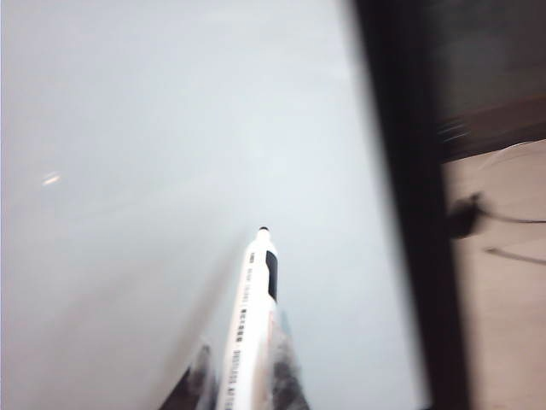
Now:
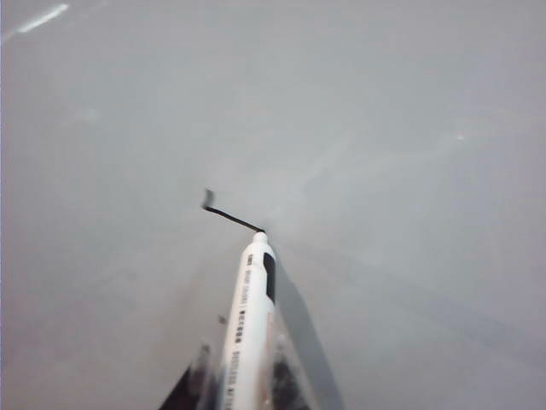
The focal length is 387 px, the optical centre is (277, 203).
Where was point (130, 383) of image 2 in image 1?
out of view
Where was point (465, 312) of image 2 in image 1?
[79, 318]
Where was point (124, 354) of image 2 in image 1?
out of view
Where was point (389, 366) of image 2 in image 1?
[41, 365]
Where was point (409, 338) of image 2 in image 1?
[48, 342]
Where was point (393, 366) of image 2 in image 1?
[44, 365]
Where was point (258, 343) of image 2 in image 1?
moved
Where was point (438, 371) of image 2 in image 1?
[74, 364]
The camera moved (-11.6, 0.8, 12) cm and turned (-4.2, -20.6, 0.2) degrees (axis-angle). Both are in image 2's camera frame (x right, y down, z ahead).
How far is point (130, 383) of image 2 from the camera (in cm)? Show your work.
Same point in image 1: out of view, so can't triangulate
Estimated depth: about 22.4 cm
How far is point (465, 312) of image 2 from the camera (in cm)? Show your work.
Same point in image 1: (79, 318)
Lens distortion: small
Corrected for the turn = (79, 318) rotated by (4.2, 20.6, -0.2) degrees = (235, 278)
Shift in x = 235 - 465 = -230 px
Pixels from centre = 235 - 277 = -42 px
Depth = (focal length * move right - pixels from centre * move ahead) / shift = (387 * (-11.6) - (-42) * 12) / (-230) = (-4489.2 - (-504)) / (-230) = -3985.2 / (-230) = 17.3 cm
